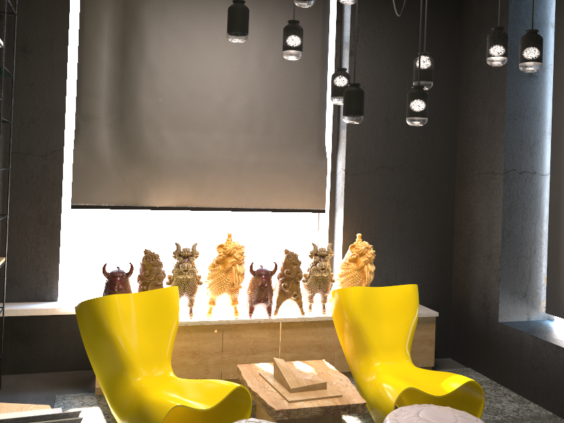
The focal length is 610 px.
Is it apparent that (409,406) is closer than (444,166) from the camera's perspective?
Yes

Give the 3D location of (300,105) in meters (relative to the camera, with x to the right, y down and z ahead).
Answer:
(0.17, -0.95, 5.34)

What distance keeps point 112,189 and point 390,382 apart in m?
2.65

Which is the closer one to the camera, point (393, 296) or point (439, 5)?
point (393, 296)

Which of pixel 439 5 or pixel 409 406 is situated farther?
pixel 439 5

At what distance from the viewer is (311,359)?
4.88m

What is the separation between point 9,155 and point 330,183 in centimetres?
266

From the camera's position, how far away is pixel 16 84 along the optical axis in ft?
15.3

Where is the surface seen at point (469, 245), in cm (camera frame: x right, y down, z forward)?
(166, 30, 540)

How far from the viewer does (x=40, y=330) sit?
191 inches

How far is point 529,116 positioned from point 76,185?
12.3ft

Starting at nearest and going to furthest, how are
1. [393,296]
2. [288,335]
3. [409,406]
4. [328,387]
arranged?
1. [409,406]
2. [328,387]
3. [393,296]
4. [288,335]

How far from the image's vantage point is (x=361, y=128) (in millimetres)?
5291

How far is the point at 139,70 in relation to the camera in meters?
4.89

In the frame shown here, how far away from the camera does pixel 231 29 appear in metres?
3.32

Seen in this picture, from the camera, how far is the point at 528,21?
16.1 feet

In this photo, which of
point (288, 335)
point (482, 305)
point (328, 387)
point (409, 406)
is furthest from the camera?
point (482, 305)

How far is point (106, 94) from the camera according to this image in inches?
191

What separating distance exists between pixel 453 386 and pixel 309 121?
2.58 metres

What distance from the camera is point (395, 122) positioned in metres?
5.38

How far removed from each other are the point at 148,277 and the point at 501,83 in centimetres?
322

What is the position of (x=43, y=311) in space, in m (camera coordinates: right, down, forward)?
(-1.82, 0.75, 4.67)

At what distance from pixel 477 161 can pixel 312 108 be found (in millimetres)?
1517
